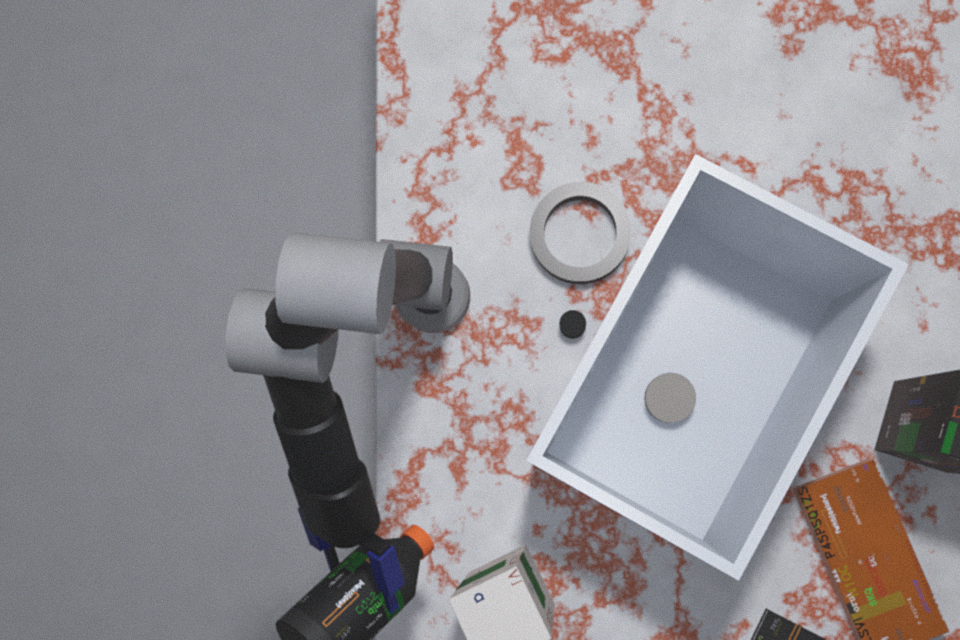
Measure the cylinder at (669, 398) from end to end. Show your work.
True size ~ 5.2 cm
Edge pixels: (644, 398), (695, 398)
Apparent size = 695 - 644 = 51 px
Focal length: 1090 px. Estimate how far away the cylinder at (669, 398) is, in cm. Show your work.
Depth = focal length * true size / apparent size = 1090 * 5.2 / 51 = 111.1 cm
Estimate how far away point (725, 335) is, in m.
1.138
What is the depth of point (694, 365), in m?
1.138
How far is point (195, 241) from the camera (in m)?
1.868
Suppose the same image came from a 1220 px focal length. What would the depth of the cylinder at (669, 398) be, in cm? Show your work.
Depth = focal length * true size / apparent size = 1220 * 5.2 / 51 = 124.4 cm
